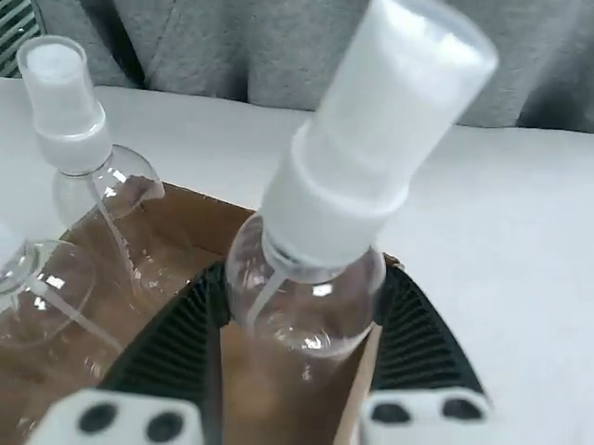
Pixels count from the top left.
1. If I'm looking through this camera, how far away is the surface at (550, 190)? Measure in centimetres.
around 28.0 centimetres
